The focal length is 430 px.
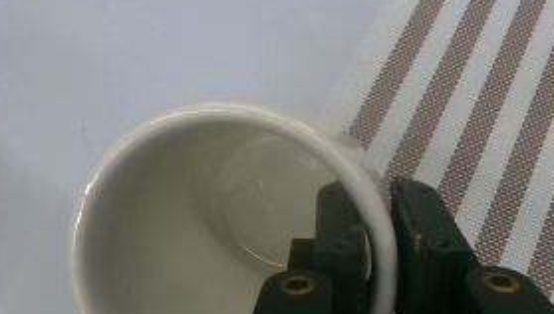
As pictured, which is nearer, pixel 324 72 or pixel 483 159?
pixel 483 159

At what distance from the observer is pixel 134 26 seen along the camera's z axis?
22.4 cm

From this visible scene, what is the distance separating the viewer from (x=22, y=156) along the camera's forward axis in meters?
0.20

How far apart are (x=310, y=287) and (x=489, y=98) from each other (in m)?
0.16

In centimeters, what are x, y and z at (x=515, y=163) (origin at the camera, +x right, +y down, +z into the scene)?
(10.3, 0.3, 17.6)

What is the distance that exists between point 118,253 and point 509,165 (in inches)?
6.11

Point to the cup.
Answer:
(201, 233)

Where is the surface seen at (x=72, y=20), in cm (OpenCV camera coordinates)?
(-9.9, -6.6, 22.9)

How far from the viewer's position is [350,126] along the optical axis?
7.52 inches

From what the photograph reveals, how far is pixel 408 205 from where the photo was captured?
87 mm

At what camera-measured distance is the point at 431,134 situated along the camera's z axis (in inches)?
7.30

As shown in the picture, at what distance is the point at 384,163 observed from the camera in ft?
0.60

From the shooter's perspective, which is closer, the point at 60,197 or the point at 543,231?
the point at 543,231

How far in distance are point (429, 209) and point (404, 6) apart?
0.16 metres

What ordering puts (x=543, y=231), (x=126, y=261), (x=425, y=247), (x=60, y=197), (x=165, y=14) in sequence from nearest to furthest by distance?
1. (x=425, y=247)
2. (x=126, y=261)
3. (x=543, y=231)
4. (x=60, y=197)
5. (x=165, y=14)

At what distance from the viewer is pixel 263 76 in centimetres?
20.6

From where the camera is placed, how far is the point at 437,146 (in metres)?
0.18

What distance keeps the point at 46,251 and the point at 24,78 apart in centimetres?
8.5
